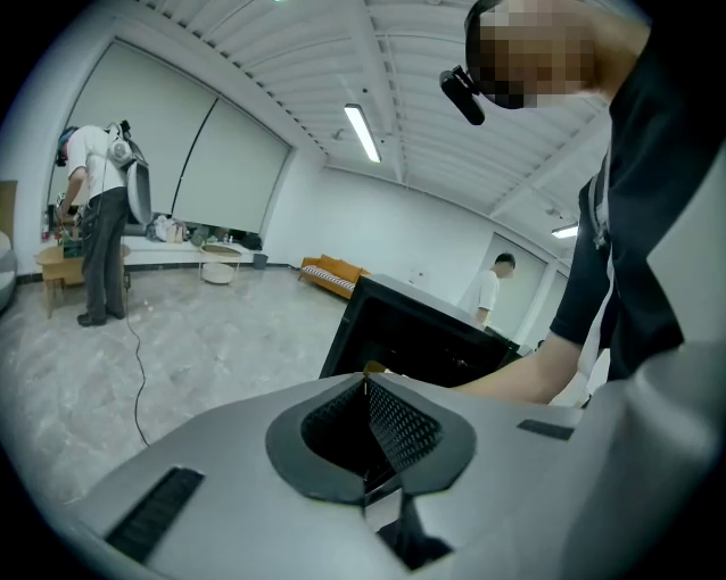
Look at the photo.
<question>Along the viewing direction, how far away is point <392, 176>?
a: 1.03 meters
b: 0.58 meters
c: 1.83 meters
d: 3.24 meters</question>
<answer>d</answer>
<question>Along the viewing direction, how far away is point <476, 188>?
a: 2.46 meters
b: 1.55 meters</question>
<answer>a</answer>
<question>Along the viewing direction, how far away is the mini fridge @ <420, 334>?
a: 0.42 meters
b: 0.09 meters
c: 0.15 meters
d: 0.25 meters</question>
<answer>a</answer>
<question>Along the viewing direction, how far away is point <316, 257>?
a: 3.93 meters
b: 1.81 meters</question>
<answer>a</answer>
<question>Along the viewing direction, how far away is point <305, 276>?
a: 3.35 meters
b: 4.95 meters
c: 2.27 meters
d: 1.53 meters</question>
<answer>a</answer>
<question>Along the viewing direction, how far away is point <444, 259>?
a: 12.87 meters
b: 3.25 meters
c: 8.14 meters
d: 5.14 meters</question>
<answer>b</answer>
